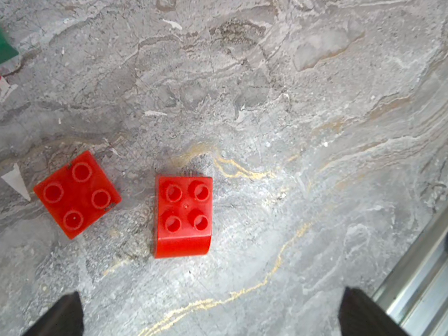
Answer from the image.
### From the wrist camera's view, if the gripper slides left, is it moving toward or away from the red lego brick located at (78,195)?
Toward.

### Which half of the picture would contain the red lego brick located at (78,195), right or left, after a flip that keeps the left and right edges where they are?
Left.

